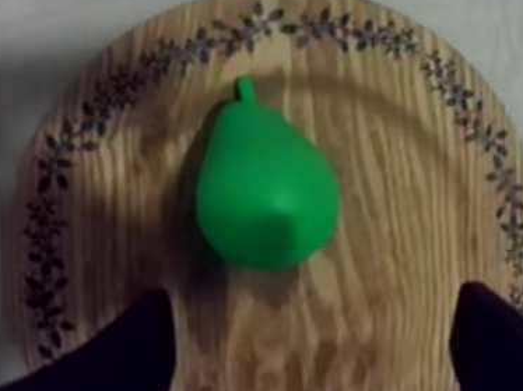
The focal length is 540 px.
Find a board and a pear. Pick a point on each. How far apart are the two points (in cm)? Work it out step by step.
Board: at (420, 214), depth ≈ 31.7 cm
Pear: at (266, 186), depth ≈ 24.1 cm
Difference in the image plane ≈ 8.8 cm
Depth difference = 31.7 - 24.1 = 7.6 cm
Straight-line distance = √(difference in the image plane² + depth difference²) = √(8.8² + 7.6²) = 11.6 cm
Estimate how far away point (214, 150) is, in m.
0.256
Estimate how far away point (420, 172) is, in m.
0.317
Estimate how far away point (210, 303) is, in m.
0.284
